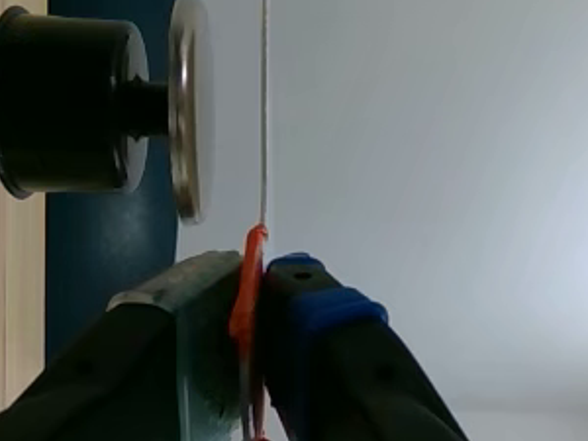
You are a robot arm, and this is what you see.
Pixel (330, 100) sits 1.31 m from the camera.
Of pixel (539, 430) and pixel (302, 353), the camera is farther from pixel (539, 430).
Measured in 3D, the distance from pixel (330, 100) to pixel (410, 222) is 0.40 m.
